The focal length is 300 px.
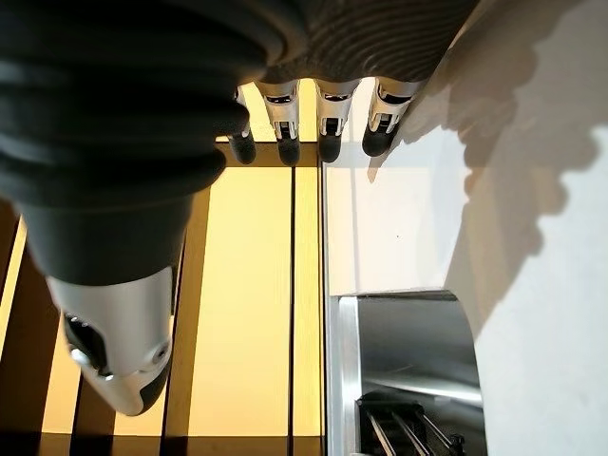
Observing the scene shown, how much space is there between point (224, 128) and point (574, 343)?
8.3 centimetres

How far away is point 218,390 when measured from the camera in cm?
57.6

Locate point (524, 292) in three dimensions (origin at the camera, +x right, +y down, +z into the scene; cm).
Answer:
(5.8, 1.2, 7.4)

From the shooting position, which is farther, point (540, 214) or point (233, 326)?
point (233, 326)

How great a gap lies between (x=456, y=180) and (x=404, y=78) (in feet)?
0.119

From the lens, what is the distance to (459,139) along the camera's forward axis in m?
0.095

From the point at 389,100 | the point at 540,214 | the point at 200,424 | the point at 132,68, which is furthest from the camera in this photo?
the point at 200,424

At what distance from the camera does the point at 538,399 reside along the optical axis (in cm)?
7.0

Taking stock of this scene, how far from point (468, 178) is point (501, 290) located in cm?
3.4

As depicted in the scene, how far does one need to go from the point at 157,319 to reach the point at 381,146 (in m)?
0.117

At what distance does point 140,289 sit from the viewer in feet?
0.212

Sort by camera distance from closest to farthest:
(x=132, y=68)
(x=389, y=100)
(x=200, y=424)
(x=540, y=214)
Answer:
1. (x=132, y=68)
2. (x=540, y=214)
3. (x=389, y=100)
4. (x=200, y=424)

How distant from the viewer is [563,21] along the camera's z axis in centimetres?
6.3

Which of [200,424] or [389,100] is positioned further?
[200,424]

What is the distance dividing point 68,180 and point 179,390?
626mm

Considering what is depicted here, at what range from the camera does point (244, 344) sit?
0.593 meters

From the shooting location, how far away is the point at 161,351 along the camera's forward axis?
8.5 cm

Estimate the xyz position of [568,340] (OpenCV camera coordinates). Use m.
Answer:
(0.058, 0.020, 0.063)

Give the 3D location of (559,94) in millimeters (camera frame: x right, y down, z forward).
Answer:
(58, -32, 64)

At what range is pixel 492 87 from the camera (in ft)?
0.262

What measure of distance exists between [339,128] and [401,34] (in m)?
0.079

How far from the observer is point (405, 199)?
0.447ft

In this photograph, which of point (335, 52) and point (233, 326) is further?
point (233, 326)
